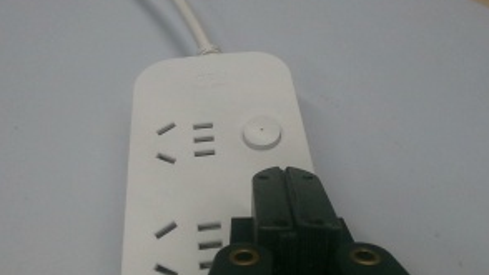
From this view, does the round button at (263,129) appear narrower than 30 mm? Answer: yes
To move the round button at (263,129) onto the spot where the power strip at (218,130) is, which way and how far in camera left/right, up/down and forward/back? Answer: left 17 mm, down 0 mm, forward 2 mm
